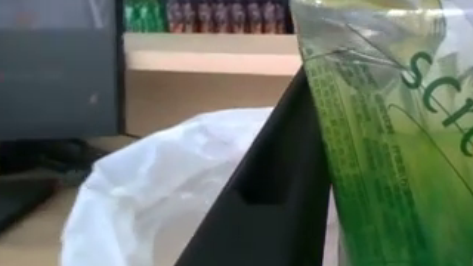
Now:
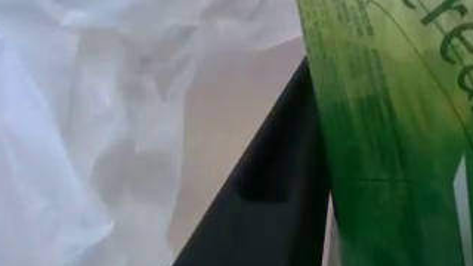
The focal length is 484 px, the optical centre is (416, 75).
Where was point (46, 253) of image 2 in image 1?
out of view
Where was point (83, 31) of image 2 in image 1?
[120, 197]
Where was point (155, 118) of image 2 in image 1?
[142, 246]
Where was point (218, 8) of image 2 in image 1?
[183, 187]
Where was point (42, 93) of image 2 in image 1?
[104, 225]
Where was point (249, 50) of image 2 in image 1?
[195, 211]
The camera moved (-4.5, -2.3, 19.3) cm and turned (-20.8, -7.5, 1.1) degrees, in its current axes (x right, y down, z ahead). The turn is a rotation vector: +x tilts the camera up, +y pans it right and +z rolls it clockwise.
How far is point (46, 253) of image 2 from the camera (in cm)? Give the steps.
In image 1: out of view, so can't triangulate
Depth by eye ≈ 10.7 cm
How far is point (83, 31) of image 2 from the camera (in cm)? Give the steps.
In image 1: (120, 197)
Lens distortion: small
Without the rotation = (120, 197) rotated by (20.8, 7.5, -1.1) degrees = (208, 21)
Shift in x = 208 − 83 = 125 px
Pixels from centre = 208 − 416 = -208 px
Depth = (focal length × move right − pixels from centre × move ahead) ÷ shift = (484 × (-4.5) − (-208) × 19.3) ÷ 125 = (-2178 − (-4014.4)) ÷ 125 = 1836.4 ÷ 125 = 14.7 cm
